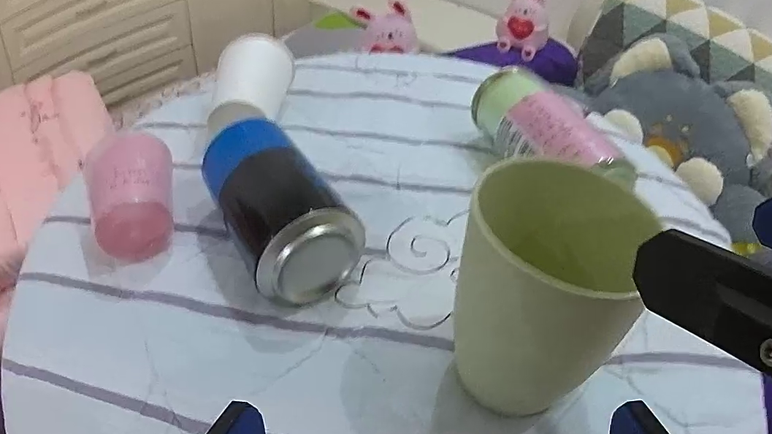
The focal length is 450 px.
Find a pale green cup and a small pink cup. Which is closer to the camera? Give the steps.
Pale green cup: pixel (547, 298), depth ≈ 13.7 cm
Small pink cup: pixel (129, 166), depth ≈ 23.0 cm
Depths: 13.7 < 23.0
Closer: pale green cup
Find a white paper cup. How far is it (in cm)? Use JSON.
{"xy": [255, 71], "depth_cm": 31.4}
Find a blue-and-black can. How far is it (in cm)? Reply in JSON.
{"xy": [296, 232], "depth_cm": 20.6}
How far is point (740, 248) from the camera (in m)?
0.632
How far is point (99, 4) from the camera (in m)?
1.112
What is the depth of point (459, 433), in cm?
20.1
